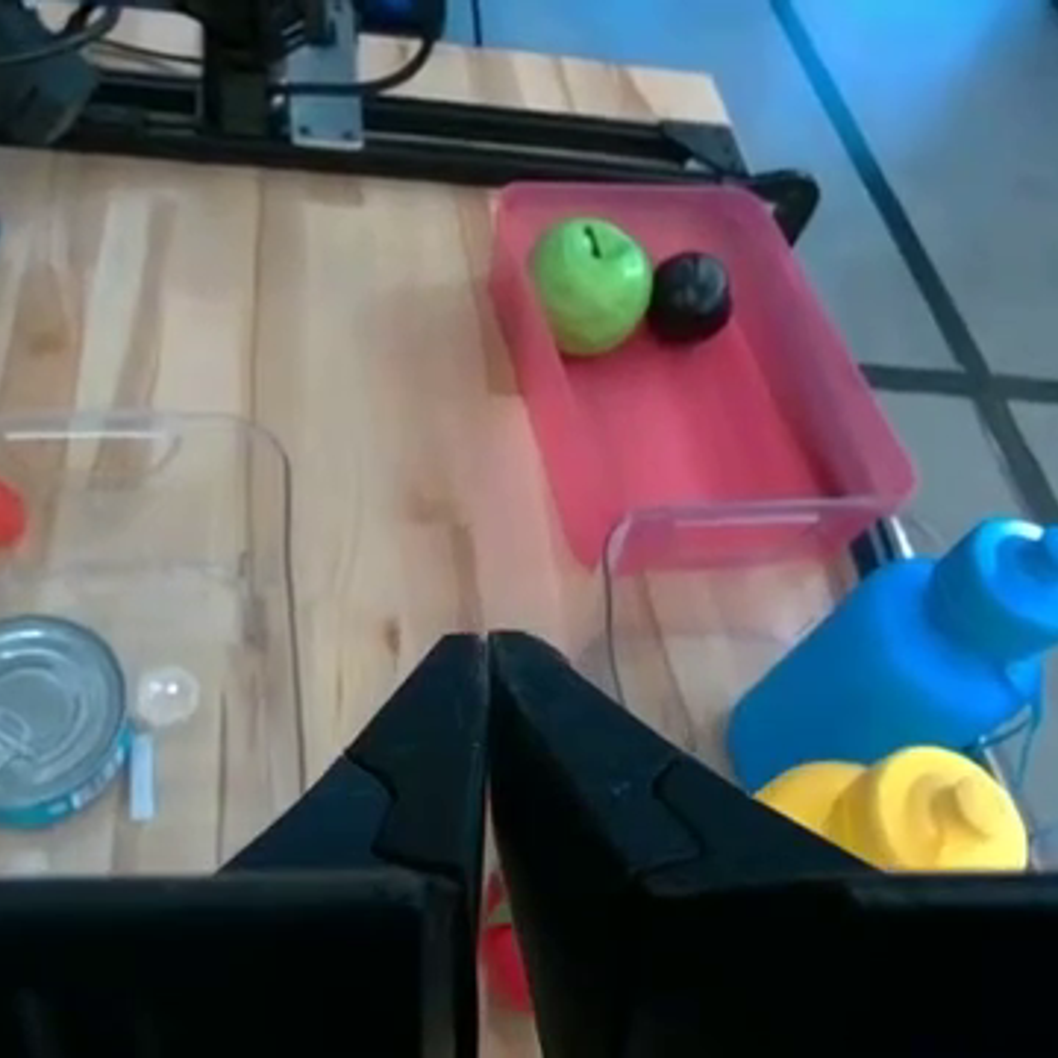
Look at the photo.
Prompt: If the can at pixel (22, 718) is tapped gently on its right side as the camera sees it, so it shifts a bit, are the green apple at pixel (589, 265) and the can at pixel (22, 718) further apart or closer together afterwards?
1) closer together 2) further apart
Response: 2)

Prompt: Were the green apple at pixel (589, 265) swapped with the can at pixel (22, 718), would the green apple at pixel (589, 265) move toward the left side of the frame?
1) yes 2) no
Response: 1)

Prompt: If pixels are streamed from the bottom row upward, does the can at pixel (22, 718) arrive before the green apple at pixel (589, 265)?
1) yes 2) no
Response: 1)

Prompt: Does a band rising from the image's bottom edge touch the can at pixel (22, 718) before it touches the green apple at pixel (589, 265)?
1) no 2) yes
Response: 2)

